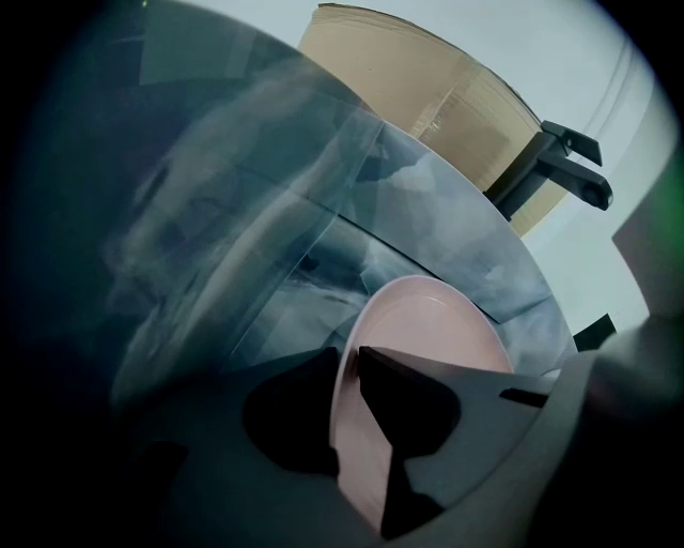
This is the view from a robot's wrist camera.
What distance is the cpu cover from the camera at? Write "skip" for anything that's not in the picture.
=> skip
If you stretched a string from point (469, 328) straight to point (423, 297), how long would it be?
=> roughly 3.1 in
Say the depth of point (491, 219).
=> roughly 5.8 in
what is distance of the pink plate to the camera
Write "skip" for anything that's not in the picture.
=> roughly 6.1 in
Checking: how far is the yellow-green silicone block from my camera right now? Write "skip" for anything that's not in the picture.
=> skip
